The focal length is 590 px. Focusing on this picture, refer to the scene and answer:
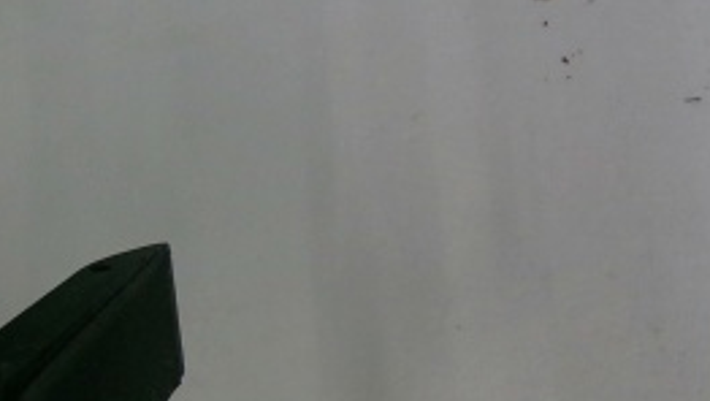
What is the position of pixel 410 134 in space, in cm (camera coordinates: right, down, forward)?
(1.8, -2.1, 18.4)

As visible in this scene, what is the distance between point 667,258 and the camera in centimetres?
17.1

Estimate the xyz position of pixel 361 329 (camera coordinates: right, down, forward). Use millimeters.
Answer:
(2, 39, 177)

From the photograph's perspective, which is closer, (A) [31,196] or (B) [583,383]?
(B) [583,383]

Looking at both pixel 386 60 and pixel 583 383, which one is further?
pixel 386 60

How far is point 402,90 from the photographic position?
18.7 centimetres

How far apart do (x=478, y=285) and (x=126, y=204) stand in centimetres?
11.3

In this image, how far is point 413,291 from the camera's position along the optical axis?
0.177 metres

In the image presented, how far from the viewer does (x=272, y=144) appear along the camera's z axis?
188 mm

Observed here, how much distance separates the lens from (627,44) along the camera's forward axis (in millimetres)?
182

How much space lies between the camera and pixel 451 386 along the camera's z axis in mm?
172

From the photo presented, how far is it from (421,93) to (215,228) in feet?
0.252

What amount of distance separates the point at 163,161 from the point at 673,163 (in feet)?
0.520

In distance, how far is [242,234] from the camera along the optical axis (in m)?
0.185

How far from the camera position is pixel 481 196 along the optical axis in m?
0.180

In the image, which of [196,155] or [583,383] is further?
[196,155]

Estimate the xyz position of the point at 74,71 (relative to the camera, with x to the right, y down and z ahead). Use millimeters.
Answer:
(-90, -41, 198)

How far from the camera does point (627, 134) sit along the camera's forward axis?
178 mm

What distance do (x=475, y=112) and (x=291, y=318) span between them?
8.5cm

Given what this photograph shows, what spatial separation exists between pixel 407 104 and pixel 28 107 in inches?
4.80

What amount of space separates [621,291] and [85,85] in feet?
0.592
